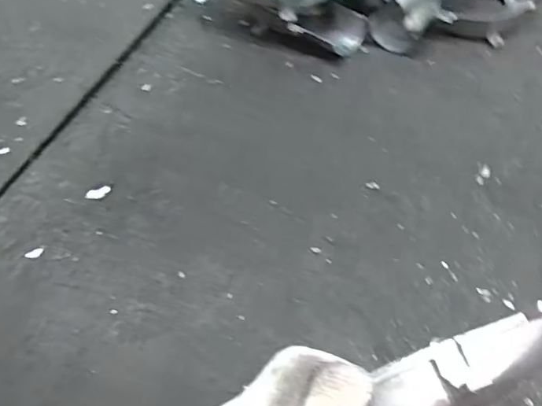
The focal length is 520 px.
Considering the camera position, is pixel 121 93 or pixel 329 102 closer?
pixel 329 102

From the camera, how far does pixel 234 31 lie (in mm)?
700

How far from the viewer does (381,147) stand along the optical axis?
53.7 cm

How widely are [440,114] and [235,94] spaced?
0.228 metres

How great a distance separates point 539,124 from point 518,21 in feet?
0.544

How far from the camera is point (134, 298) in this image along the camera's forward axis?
0.483 meters

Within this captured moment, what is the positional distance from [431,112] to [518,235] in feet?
0.585

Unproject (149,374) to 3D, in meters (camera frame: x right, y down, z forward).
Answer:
(-0.092, 0.139, 0.432)

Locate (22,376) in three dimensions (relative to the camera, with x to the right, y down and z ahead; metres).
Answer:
(-0.192, 0.142, 0.455)

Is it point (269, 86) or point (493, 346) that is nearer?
point (493, 346)

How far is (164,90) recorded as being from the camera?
0.651 m

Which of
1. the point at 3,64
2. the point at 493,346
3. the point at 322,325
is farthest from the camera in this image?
the point at 3,64

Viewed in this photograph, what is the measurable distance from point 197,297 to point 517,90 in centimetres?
40.0

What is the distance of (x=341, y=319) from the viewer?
0.426m

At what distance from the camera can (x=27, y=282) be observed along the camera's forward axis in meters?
0.515

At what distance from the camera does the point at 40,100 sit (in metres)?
0.683

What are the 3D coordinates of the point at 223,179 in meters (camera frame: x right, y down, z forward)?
(-0.041, -0.021, 0.546)

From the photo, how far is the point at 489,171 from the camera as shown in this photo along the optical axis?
19.17 inches

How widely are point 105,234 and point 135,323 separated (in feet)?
0.351

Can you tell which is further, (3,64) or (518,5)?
(3,64)

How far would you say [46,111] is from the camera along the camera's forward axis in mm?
667

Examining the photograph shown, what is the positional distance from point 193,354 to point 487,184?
0.311m

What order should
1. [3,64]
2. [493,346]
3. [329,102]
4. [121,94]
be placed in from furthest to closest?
1. [3,64]
2. [121,94]
3. [329,102]
4. [493,346]
